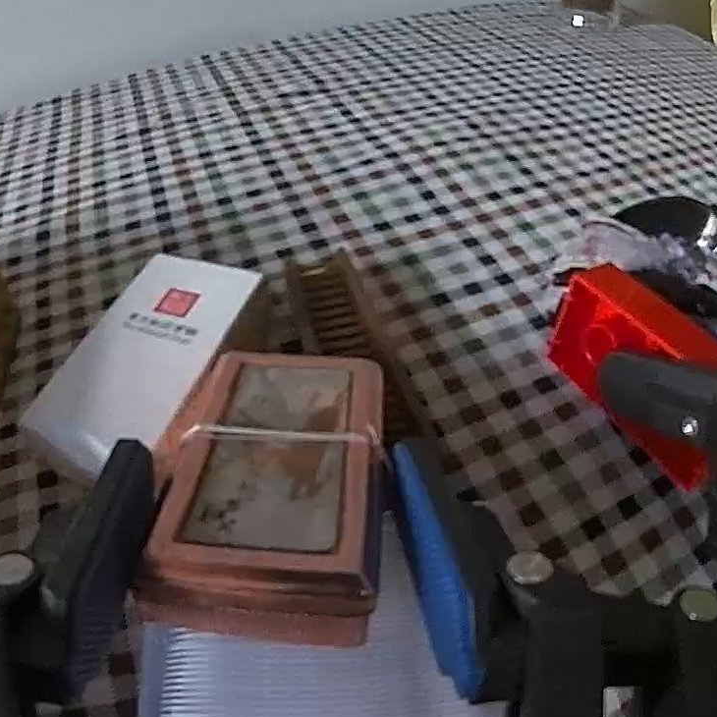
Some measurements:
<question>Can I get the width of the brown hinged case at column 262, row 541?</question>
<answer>3.8 cm, roughly.</answer>
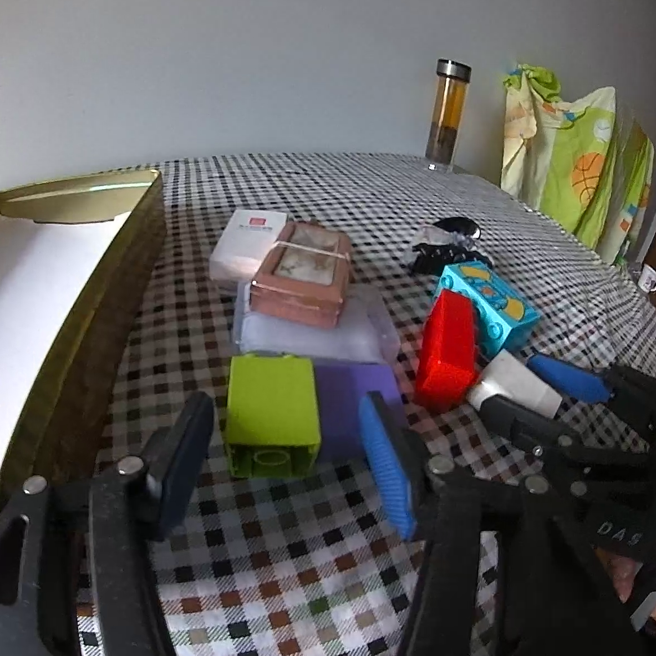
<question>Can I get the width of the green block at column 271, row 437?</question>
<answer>3.0 cm, roughly.</answer>
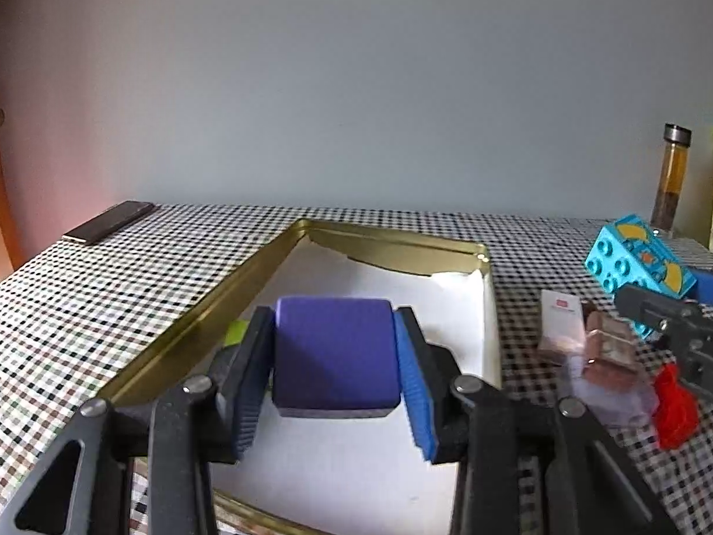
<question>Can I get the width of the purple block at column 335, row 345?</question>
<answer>3.6 cm, roughly.</answer>
